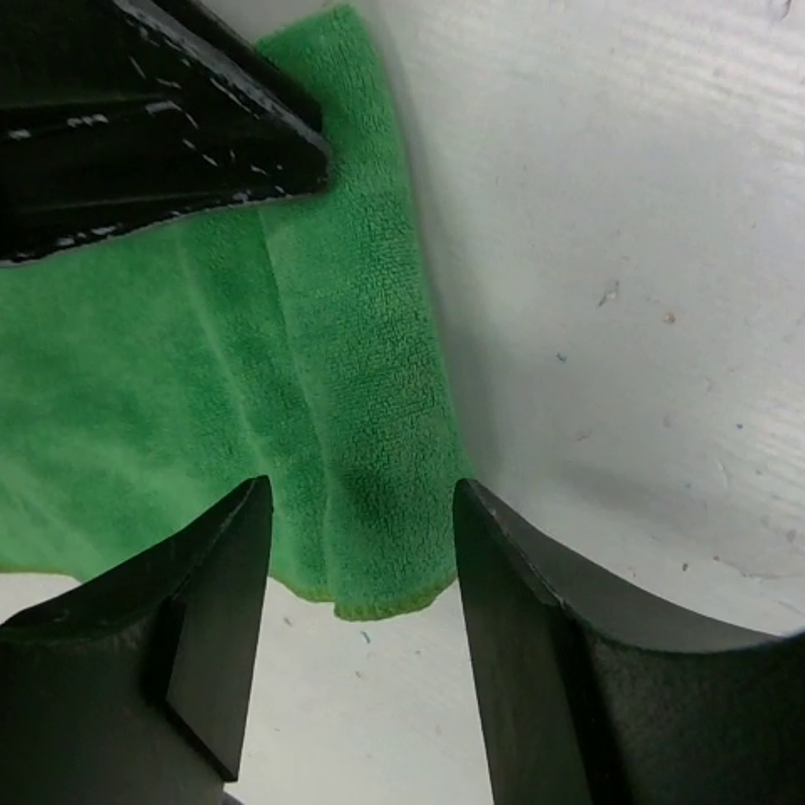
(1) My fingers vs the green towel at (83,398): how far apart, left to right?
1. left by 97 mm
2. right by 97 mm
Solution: 1.
